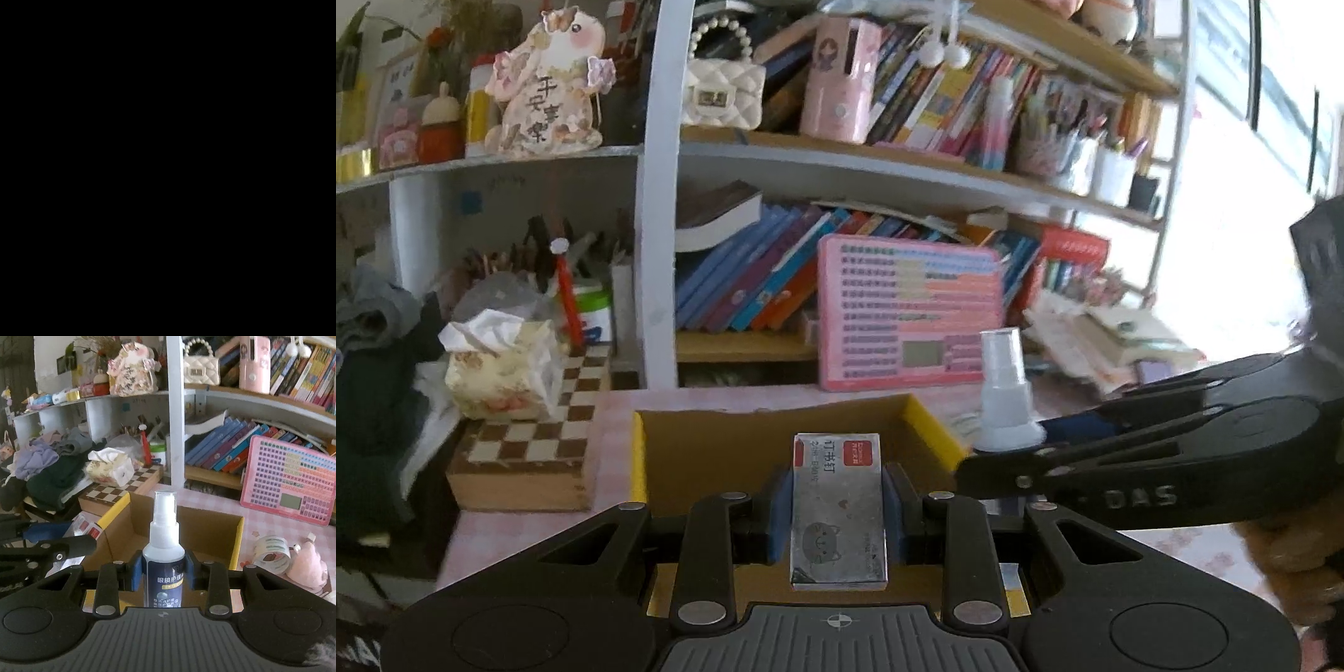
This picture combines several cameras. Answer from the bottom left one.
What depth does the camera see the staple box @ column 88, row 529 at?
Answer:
About 17 cm
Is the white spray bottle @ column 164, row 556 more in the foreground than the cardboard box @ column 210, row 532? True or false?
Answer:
True
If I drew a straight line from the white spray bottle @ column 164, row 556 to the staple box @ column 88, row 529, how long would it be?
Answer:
About 9 cm
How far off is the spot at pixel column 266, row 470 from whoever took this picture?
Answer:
About 51 cm
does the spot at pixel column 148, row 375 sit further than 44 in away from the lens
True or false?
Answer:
False
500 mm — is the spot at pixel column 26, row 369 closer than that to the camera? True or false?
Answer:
False
